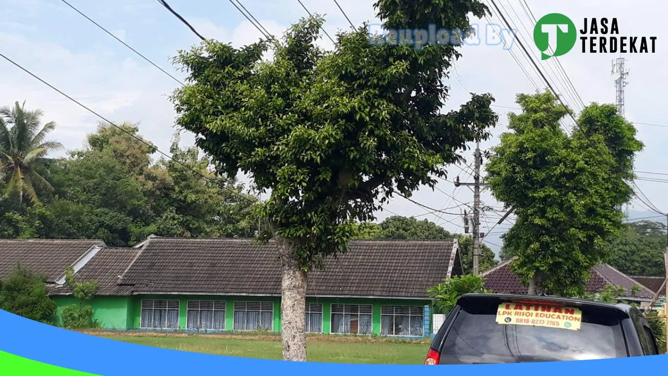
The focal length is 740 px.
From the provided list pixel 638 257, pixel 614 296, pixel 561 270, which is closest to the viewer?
pixel 614 296

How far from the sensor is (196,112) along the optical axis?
1216cm

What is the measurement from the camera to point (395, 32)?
38.4 feet

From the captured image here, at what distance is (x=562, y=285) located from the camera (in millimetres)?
26703

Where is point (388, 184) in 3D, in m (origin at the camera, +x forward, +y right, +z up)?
(12.52, 0.93, 0.07)

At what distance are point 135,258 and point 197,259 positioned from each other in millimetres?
2769

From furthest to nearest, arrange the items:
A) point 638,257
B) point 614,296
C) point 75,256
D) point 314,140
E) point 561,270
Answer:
point 638,257
point 75,256
point 561,270
point 614,296
point 314,140

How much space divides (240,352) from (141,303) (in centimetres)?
1253

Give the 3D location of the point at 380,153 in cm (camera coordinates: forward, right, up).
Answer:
(1186, 75, 55)

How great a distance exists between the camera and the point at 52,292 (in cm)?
3009

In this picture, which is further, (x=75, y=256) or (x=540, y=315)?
(x=75, y=256)

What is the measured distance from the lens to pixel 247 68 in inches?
493

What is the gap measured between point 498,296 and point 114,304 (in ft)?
92.9

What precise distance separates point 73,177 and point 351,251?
1504 centimetres

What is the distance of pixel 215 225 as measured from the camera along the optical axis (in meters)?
43.5

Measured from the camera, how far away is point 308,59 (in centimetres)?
1270

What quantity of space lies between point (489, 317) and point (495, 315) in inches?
1.7

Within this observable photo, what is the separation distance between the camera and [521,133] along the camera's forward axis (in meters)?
28.6

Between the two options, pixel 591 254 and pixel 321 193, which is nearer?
pixel 321 193

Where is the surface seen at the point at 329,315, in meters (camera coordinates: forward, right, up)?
(29.88, -0.20, -5.19)

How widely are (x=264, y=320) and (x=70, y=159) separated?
17.3 metres

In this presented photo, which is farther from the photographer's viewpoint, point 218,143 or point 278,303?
point 278,303

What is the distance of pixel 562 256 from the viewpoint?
2655 cm
